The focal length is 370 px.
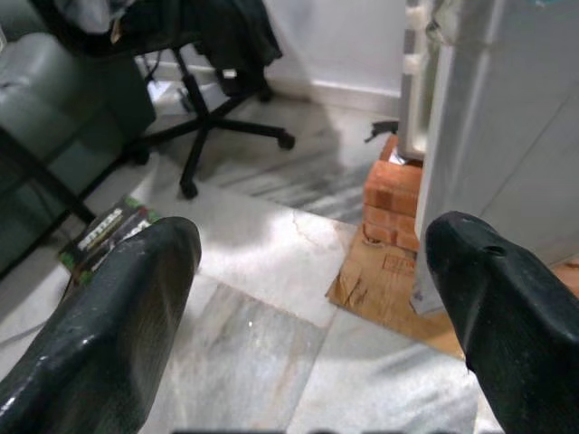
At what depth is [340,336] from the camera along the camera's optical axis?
808mm

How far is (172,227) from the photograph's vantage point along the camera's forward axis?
0.087 m

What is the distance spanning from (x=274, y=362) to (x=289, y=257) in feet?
0.871

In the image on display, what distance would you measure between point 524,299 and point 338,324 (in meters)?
0.799

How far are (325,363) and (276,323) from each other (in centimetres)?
14.5

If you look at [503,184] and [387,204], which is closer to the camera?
[503,184]

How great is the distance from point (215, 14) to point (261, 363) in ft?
2.739

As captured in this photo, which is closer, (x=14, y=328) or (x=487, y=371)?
(x=487, y=371)

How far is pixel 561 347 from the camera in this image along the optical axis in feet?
0.186

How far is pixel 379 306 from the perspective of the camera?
82.8cm

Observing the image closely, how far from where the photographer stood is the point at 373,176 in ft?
2.750

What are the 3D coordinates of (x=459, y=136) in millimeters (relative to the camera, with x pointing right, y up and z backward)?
(154, 72, -340)

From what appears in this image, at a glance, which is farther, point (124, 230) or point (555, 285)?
point (124, 230)

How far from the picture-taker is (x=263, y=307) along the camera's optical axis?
2.912ft

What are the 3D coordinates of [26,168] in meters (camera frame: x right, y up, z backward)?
(-0.651, 0.114, -0.919)

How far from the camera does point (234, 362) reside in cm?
81.6

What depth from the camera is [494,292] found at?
0.070 m

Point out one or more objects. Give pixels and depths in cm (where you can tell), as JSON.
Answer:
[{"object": "small packet", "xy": [104, 231], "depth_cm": 91.9}, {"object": "black office chair", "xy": [208, 126]}]
